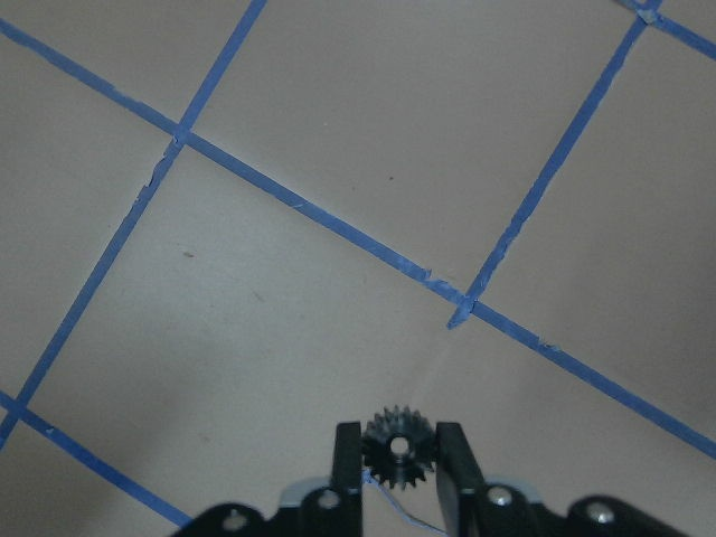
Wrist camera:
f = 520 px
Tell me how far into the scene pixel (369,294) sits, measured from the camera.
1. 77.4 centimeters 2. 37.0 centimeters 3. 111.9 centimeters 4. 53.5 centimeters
2
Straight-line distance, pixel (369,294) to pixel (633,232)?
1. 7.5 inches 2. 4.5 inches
1
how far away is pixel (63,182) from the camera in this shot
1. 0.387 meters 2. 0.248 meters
1
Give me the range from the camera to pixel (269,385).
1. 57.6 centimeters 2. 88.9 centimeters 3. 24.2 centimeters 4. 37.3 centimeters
4
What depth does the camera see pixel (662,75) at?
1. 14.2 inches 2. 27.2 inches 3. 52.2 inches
1
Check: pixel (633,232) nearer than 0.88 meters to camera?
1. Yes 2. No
1
